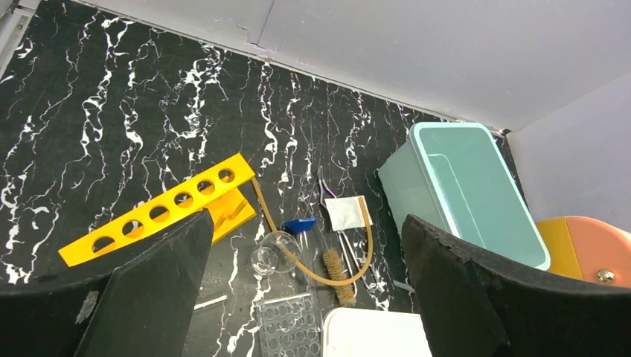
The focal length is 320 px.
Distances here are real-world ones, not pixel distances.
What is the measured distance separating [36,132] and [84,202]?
119 millimetres

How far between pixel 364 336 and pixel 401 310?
0.321ft

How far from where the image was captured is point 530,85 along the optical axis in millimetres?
773

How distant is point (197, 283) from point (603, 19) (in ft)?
2.814

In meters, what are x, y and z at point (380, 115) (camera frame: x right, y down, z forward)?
(0.162, -0.151, 0.738)

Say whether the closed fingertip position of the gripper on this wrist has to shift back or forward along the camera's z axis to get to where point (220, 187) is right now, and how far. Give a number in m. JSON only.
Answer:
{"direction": "forward", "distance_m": 0.263}

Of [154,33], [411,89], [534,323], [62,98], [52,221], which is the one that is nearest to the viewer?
[534,323]

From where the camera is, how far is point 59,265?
0.386 metres

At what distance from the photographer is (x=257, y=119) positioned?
1.942 feet

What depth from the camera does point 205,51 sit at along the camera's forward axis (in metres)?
0.603

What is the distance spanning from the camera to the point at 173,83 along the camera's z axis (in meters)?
0.548

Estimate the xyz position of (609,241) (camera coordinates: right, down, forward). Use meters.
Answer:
(0.475, 0.094, 0.503)

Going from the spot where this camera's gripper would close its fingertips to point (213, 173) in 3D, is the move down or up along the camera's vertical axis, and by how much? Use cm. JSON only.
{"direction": "up", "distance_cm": 2.8}

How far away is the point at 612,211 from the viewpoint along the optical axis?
70.6cm

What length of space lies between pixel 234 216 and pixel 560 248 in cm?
56.3

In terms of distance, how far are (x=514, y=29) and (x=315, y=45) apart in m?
0.399

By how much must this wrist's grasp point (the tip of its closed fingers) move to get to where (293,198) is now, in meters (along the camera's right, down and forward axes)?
(-0.026, 0.011, 0.409)

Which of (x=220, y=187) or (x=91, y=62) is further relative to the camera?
(x=91, y=62)

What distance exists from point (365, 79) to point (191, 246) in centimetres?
69.4

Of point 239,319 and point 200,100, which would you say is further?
point 200,100

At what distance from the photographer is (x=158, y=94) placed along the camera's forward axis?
0.529 metres

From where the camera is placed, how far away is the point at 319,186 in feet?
1.934

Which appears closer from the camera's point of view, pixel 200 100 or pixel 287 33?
pixel 200 100

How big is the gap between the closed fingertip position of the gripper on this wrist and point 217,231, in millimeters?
349

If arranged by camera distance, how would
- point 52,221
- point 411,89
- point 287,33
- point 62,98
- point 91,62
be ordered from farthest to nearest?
1. point 411,89
2. point 287,33
3. point 91,62
4. point 62,98
5. point 52,221

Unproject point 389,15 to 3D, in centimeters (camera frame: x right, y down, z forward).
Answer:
(15.0, -31.4, 60.1)

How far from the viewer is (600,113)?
2.486ft
